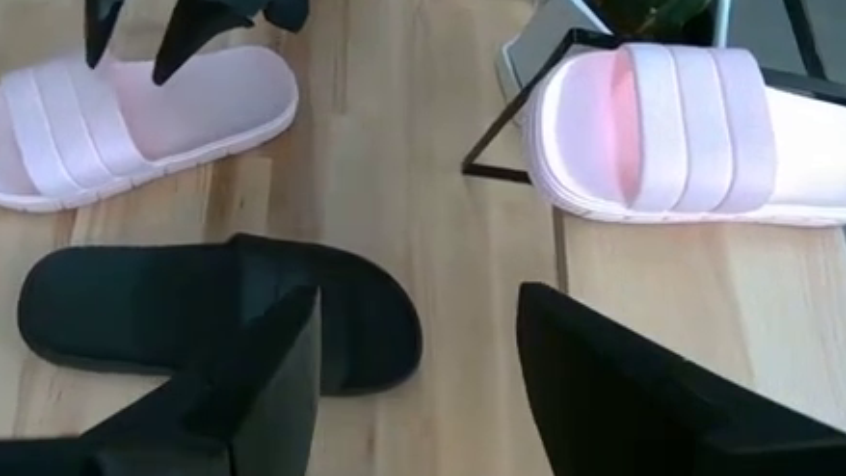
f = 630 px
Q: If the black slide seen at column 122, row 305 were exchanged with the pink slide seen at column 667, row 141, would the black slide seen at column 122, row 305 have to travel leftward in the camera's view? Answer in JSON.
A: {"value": "no"}
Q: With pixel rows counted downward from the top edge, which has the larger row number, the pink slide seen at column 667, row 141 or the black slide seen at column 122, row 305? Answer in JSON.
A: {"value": "the black slide"}
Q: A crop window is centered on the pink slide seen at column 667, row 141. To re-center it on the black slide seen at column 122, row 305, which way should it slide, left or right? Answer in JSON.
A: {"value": "left"}
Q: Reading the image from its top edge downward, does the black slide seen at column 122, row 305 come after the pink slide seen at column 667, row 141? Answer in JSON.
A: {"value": "yes"}
